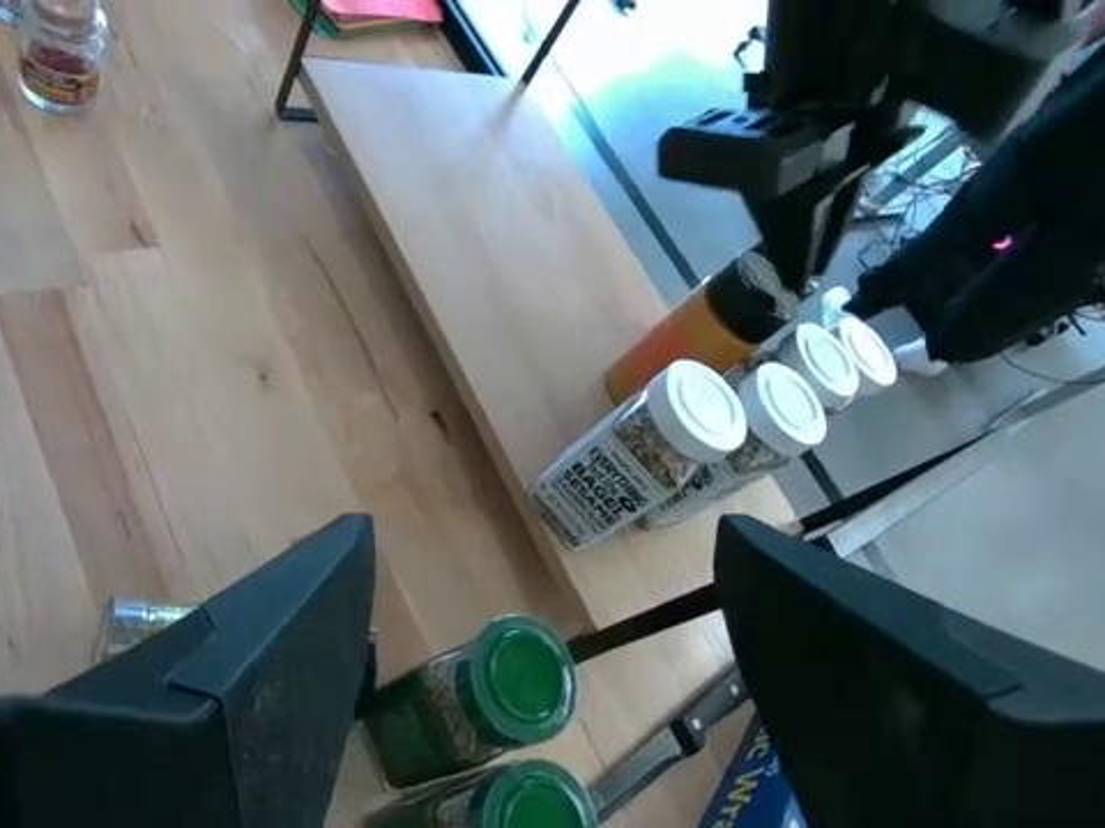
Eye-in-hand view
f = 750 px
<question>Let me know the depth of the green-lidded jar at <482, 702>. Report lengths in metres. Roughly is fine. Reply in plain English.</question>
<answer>In camera coordinates, the green-lidded jar at <482, 702> has a depth of 0.25 m.</answer>
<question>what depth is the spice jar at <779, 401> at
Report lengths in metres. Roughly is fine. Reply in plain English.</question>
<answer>The spice jar at <779, 401> has a depth from the camera of 0.35 m.</answer>
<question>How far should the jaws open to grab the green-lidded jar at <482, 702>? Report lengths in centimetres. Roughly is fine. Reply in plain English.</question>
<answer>Measured across, the green-lidded jar at <482, 702> comes to 4 cm.</answer>
